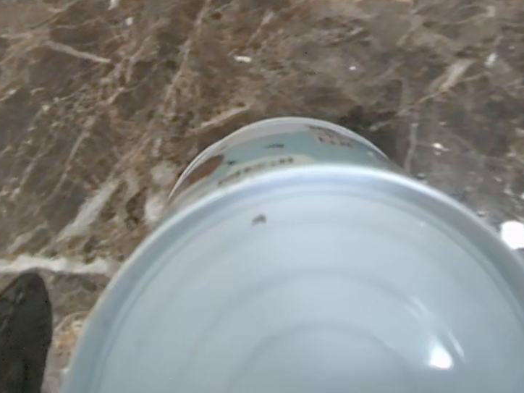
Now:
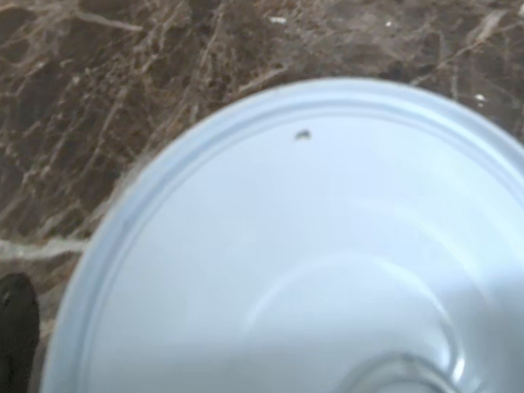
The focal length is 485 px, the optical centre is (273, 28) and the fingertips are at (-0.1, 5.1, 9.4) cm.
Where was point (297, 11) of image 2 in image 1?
[262, 51]
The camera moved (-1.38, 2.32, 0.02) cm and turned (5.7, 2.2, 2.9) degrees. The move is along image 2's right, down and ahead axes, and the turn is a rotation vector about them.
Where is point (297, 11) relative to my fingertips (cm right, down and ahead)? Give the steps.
Match in image 1: (262, 51)
Lens distortion: small
Without the rotation = (262, 51) rotated by (-5.7, -2.2, -2.9) degrees = (246, 101)
Shift in y = 101 - 11 = 90 px
Pixels from centre = 101 - 28 = 73 px
Depth = (focal length * move down - pixels from centre * move ahead) / shift = (485 * 2.32 - 73 * 0.02) / 90 = (1125.2 - 1.46) / 90 = 1123.74 / 90 = 12.5 cm
Right of the camera = (x - centre x) * depth / focal length = (297 - 273) * 12.5 / 485 = 0.6 cm
Down from the camera = (y - centre y) * depth / focal length = (11 - 28) * 12.5 / 485 = -0.4 cm
From the fingertips = (right, down, depth) - fingertips = (0.6, -0.4, 12.5) - (-0.1, 5.1, 9.4) = (0.7, -5.5, 3.1) cm
Would the fingertips close on that exact spot? no
